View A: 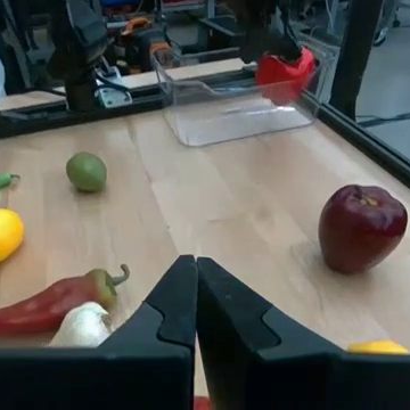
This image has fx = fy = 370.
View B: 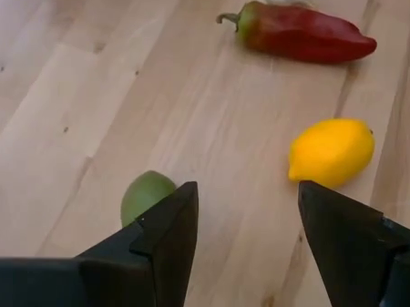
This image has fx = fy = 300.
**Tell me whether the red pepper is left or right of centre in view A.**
left

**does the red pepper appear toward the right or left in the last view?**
right

